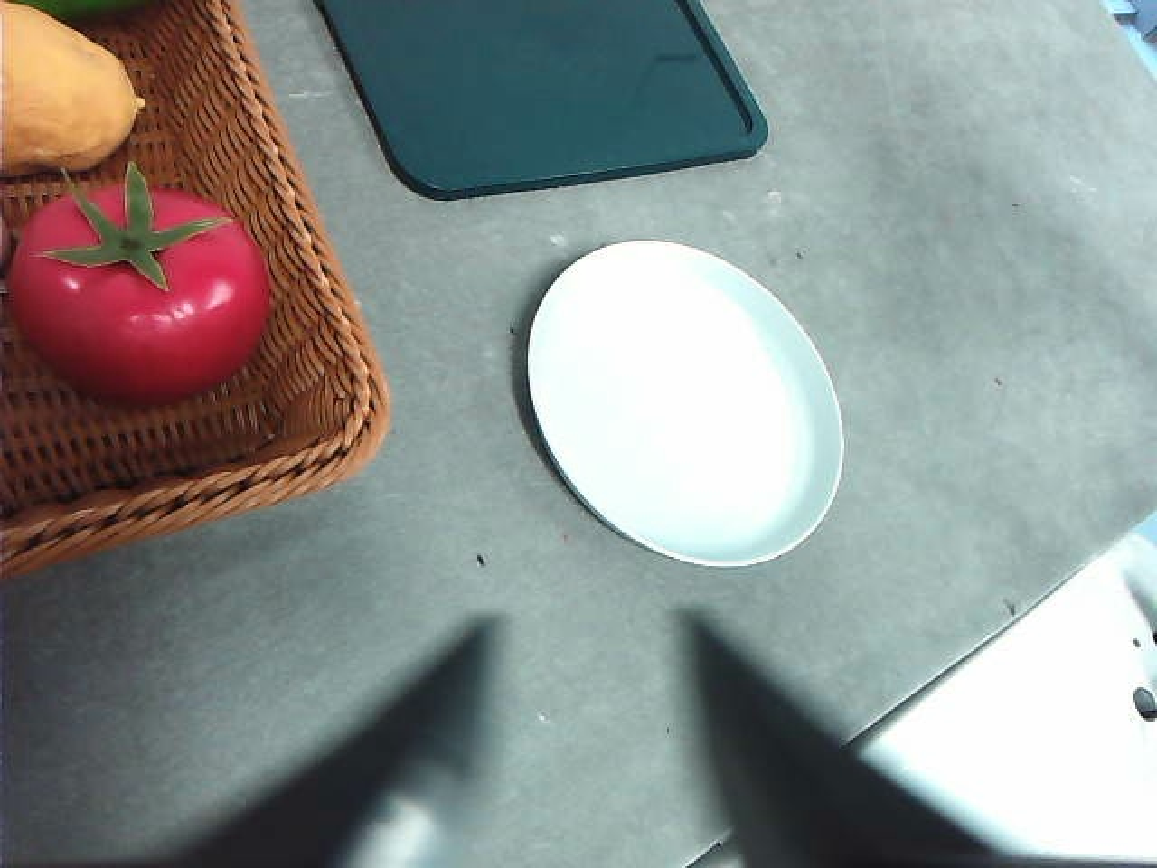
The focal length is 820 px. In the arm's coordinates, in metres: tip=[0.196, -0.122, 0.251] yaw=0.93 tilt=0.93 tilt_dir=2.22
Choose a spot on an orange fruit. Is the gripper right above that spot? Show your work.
Orange fruit: pixel (55, 94)
Spot straight below the gripper: (379, 803)
Offset right in the picture ~ -0.159 m
Offset up in the picture ~ 0.227 m
Picture right, in the arm's axes = (cos(yaw), sin(yaw)) = (cos(0.93), sin(0.93)) = (0.598, 0.802)
Picture up, in the arm's axes = (-sin(yaw), cos(yaw)) = (-0.802, 0.598)
Move = offset right * picture right + offset up * picture up = -0.159 * (0.598, 0.802) + 0.227 * (-0.802, 0.598) = (-0.277, 0.008) m
New position = tip + move = (0.196, -0.122) + (-0.277, 0.008) = (-0.081, -0.114) m
Length of the move = sqrt((-0.277)**2 + 0.008**2) = 0.277 m
Lined up (within 0.02 m)? 0.277 >= 0.02, so no
